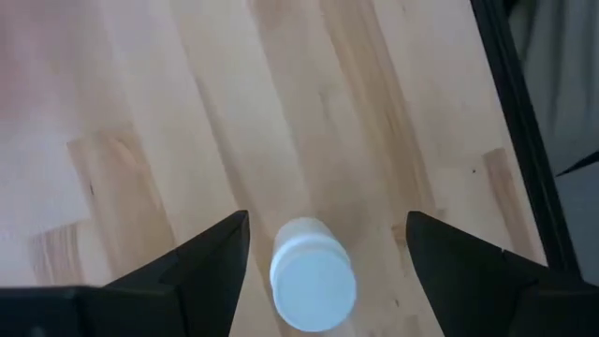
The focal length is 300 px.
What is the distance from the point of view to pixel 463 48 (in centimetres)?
19.5

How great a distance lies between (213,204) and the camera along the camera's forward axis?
188 mm

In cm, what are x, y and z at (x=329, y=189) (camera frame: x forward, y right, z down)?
(19.2, 1.8, 1.1)

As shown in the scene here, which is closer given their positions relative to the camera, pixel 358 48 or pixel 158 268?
pixel 158 268

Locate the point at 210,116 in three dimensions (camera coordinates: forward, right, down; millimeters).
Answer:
(186, -57, -34)

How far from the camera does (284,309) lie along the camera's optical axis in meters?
0.122

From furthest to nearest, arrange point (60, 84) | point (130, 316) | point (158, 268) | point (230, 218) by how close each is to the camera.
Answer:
point (60, 84), point (230, 218), point (158, 268), point (130, 316)

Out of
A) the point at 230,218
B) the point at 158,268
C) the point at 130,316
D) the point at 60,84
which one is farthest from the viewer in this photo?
the point at 60,84

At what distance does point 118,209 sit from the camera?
0.607 ft

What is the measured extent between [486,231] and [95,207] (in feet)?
0.820

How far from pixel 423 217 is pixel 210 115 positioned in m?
0.139

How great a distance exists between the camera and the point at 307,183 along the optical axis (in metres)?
0.191

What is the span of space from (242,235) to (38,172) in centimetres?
16.8

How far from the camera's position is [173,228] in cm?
18.7

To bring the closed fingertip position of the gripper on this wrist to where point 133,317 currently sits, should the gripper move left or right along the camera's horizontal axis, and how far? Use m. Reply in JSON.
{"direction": "left", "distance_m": 0.035}

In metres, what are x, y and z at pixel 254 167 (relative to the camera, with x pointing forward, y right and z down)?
(0.189, -0.030, -0.003)

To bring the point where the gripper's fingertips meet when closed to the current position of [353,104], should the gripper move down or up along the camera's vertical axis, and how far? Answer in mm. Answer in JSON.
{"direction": "up", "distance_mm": 61}

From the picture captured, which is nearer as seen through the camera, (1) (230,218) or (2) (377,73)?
(1) (230,218)

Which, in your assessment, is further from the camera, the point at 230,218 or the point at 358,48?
the point at 358,48

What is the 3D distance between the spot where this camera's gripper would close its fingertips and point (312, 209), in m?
0.083

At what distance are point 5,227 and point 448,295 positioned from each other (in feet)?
0.789

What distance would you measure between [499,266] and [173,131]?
177mm

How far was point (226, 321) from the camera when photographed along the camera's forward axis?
82 mm

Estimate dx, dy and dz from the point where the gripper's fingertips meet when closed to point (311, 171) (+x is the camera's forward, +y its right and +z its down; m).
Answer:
(0.081, -0.004, -0.019)

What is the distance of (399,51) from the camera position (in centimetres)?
19.2

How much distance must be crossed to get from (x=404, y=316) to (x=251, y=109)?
6.55 inches

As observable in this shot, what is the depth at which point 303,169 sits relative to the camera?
0.626ft
